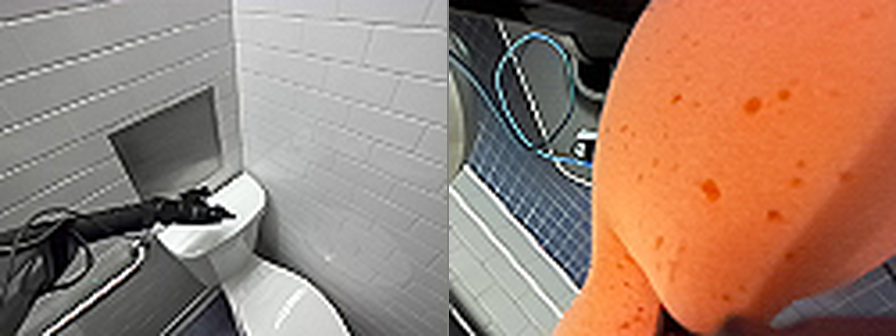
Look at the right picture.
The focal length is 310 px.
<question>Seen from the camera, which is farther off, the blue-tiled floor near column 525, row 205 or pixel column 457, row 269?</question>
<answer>The blue-tiled floor near column 525, row 205.</answer>
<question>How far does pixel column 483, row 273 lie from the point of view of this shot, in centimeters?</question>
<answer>86.4 cm.</answer>
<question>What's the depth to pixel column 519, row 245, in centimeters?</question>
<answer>97.6 cm.</answer>
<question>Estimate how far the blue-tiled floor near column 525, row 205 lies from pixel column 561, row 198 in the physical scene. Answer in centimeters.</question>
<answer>17.0 cm.</answer>
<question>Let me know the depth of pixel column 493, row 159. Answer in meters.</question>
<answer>0.966 m.</answer>
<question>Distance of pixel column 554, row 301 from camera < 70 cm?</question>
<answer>No.</answer>
